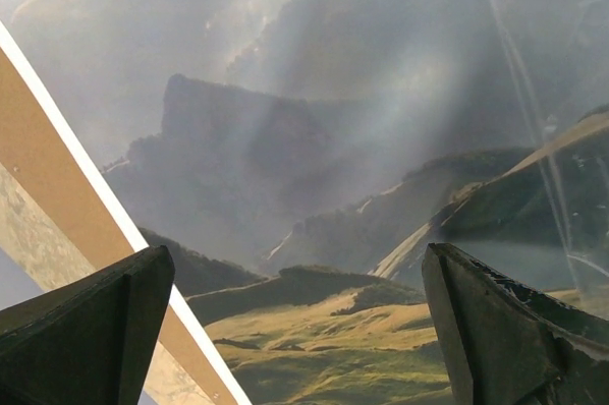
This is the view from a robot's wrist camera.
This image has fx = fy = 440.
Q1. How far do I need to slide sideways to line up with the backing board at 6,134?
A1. left: 17.6 cm

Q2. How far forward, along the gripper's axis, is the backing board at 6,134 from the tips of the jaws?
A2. 10.8 cm

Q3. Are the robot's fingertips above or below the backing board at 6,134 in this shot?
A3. below

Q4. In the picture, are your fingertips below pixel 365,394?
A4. no

